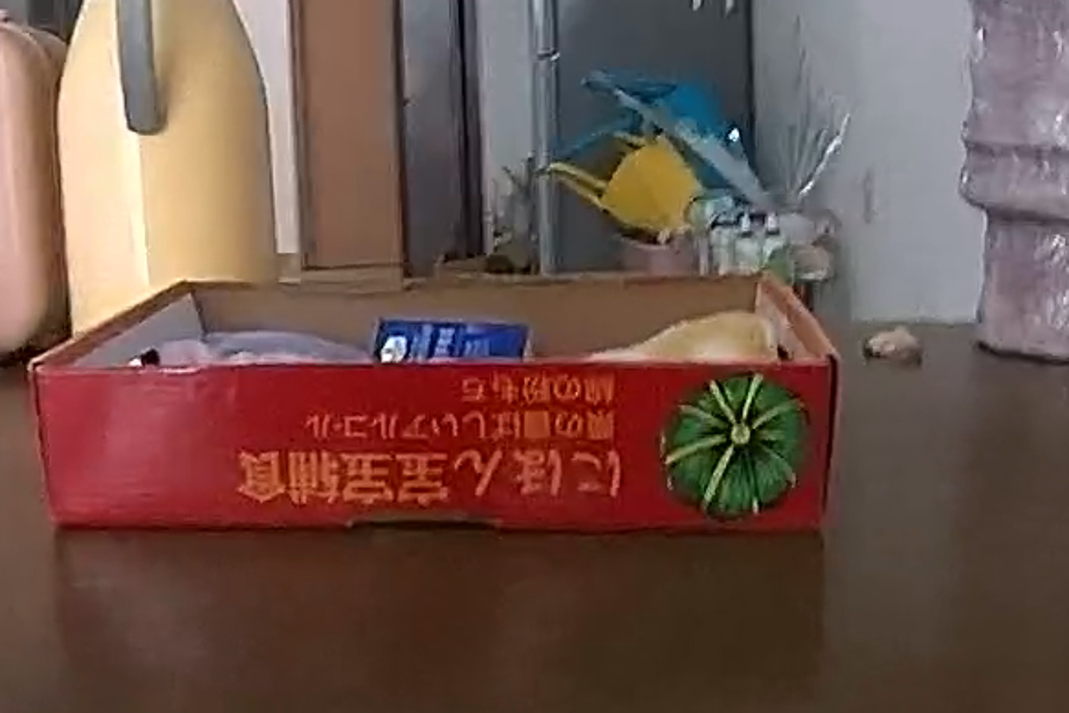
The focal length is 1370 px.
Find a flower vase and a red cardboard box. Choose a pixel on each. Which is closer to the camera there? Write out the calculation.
Flower vase: pixel (1060, 151), depth ≈ 79.2 cm
Red cardboard box: pixel (551, 440), depth ≈ 54.5 cm
Depths: 54.5 < 79.2
Answer: red cardboard box
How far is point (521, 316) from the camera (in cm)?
76.0
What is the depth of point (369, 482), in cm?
56.3
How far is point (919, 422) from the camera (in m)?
0.69
